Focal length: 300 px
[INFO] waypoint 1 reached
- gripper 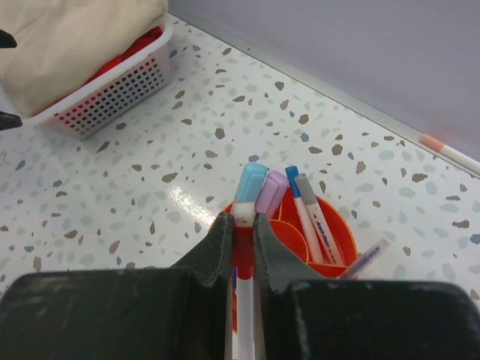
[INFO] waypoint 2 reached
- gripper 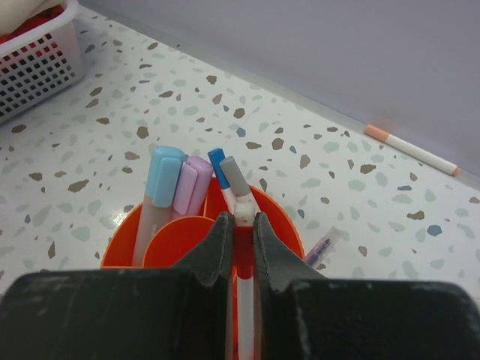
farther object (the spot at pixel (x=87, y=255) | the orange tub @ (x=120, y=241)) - the spot at pixel (x=87, y=255)
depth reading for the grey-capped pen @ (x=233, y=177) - 8.6 in
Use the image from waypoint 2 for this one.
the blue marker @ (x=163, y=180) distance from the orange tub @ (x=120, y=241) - 2.4 in
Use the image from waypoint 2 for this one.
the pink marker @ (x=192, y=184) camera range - 8.6 in
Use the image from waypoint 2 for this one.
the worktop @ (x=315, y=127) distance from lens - 15.0 in
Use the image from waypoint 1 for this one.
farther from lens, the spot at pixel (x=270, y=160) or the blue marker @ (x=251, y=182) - the spot at pixel (x=270, y=160)
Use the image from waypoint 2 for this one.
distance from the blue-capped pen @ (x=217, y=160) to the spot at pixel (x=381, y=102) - 9.9 in
